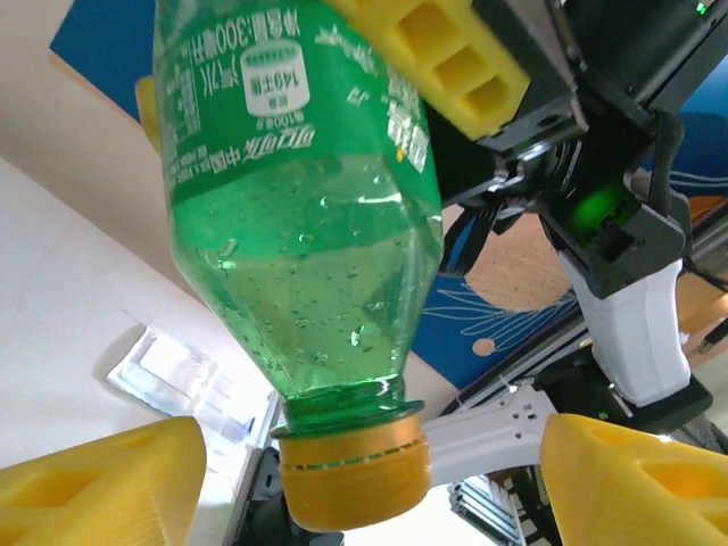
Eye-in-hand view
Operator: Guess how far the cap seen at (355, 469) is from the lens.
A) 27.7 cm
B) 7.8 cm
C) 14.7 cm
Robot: B) 7.8 cm
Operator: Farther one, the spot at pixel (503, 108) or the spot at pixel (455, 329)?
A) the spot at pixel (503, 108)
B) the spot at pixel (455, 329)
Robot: B) the spot at pixel (455, 329)
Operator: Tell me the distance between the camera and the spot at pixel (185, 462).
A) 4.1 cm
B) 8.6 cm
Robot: B) 8.6 cm
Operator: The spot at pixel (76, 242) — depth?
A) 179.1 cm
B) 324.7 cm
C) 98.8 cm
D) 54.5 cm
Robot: D) 54.5 cm
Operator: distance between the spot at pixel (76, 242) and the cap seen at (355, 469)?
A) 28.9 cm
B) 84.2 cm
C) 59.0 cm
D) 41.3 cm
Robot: C) 59.0 cm
